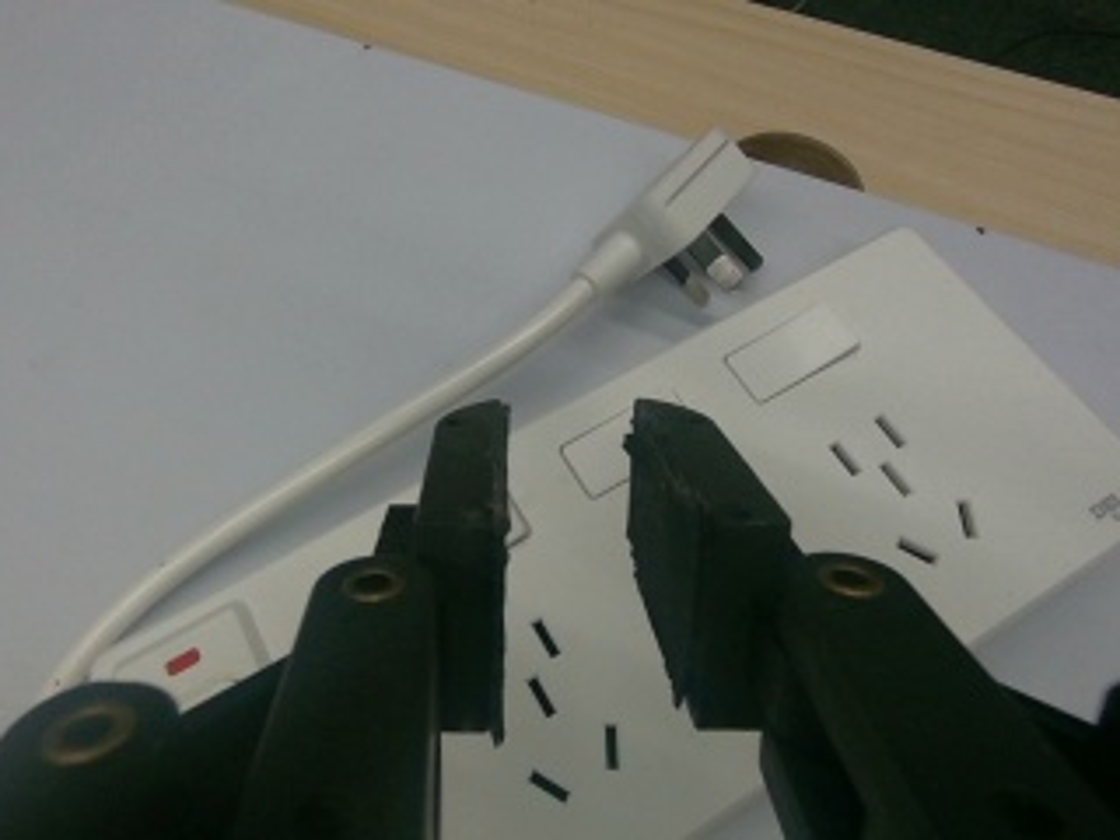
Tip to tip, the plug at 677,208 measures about 4.8 cm.
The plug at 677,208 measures 1.6 cm across.
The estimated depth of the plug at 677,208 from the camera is 17.8 cm.
